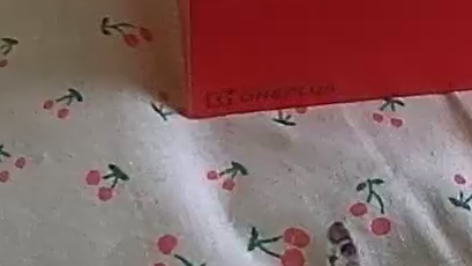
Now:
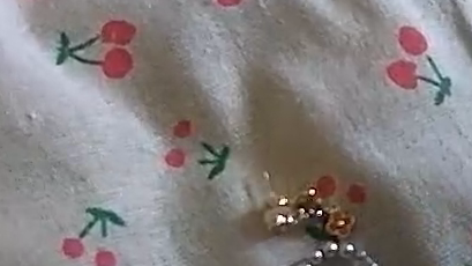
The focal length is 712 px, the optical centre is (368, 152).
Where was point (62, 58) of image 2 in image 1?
[252, 246]
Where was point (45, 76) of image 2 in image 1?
[242, 263]
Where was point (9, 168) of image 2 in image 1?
out of view
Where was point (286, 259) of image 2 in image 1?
out of view
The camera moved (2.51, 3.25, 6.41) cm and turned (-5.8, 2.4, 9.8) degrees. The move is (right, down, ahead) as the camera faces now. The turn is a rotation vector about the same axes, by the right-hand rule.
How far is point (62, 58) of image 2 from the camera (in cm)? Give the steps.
Same point in image 1: (252, 246)
Lens distortion: too large to triangulate
Depth ≈ 13.6 cm
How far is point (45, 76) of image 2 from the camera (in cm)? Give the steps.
Same point in image 1: (242, 263)
Lens distortion: too large to triangulate
Depth ≈ 13.1 cm
